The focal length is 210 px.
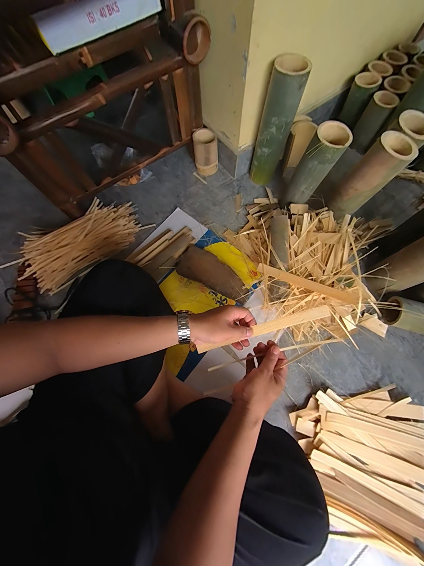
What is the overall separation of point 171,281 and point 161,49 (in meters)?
0.646

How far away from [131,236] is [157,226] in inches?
3.78

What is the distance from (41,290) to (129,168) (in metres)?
0.486

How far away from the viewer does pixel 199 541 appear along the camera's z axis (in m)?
0.260

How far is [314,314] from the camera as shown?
38.8 centimetres

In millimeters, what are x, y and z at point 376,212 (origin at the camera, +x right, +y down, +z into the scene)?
(595, -253, 749)

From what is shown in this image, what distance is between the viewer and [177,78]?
574mm

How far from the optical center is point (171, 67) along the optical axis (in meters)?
0.548

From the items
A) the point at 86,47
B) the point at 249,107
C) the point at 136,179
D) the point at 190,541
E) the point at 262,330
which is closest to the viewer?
the point at 190,541

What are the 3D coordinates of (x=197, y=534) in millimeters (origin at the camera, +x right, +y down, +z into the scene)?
(-18, 321, 265)

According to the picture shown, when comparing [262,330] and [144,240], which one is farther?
[144,240]

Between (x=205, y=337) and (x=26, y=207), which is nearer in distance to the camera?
(x=205, y=337)

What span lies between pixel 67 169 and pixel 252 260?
1.994 feet

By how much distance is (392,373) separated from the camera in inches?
22.96

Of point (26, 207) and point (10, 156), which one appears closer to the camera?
point (10, 156)

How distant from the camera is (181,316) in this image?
1.284 feet

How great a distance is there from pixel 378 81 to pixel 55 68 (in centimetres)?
100.9

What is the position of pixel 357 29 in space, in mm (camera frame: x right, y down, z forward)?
(436, -760, 623)

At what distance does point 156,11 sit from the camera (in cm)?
50.1

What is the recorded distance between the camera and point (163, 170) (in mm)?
825

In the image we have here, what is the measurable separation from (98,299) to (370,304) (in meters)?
0.680

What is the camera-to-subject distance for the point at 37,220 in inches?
31.97

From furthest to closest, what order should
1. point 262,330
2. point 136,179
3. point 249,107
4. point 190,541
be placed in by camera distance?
point 136,179 → point 249,107 → point 262,330 → point 190,541
